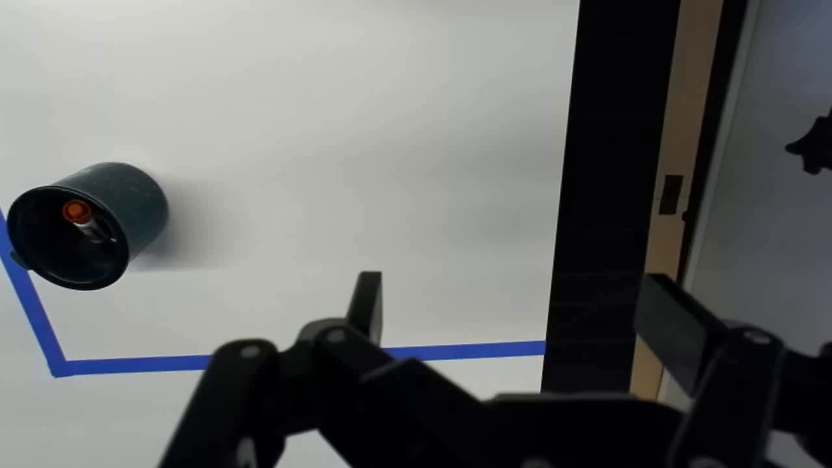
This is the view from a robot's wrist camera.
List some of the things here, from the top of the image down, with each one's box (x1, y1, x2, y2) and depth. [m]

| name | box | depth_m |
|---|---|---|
| dark green mug | [7, 162, 168, 290] | 0.453 |
| orange marker | [62, 200, 110, 244] | 0.410 |

